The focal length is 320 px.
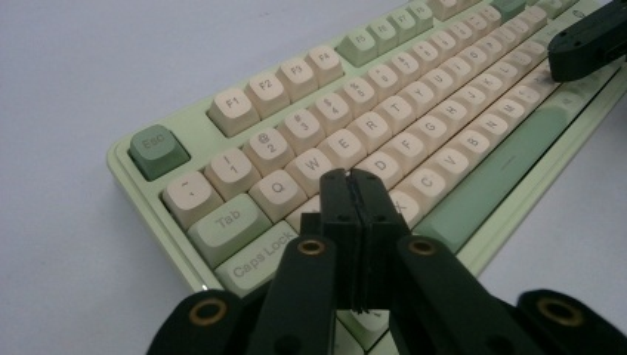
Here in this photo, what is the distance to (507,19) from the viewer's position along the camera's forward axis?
228 millimetres

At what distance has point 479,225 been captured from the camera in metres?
0.139

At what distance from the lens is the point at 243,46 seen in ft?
0.763

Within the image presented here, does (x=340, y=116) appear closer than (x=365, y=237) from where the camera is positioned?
No

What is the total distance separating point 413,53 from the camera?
0.613ft

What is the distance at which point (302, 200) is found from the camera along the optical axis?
13.3cm

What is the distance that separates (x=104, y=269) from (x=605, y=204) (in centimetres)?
25.7

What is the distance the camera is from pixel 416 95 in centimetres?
17.0

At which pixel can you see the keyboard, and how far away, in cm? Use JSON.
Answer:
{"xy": [385, 124], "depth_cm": 15.7}

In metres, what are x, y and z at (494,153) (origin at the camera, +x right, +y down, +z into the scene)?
(0.090, -0.012, 0.160)

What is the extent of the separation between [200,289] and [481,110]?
0.541 feet

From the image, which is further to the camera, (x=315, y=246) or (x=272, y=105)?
(x=272, y=105)

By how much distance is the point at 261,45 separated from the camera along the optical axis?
0.235 m

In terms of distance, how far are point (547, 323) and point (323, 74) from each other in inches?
5.63

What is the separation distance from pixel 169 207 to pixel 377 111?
10.6 centimetres

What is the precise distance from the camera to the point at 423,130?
0.512 ft

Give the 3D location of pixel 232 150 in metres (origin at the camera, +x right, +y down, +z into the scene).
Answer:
(-0.034, -0.012, 0.134)

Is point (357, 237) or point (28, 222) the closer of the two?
point (357, 237)
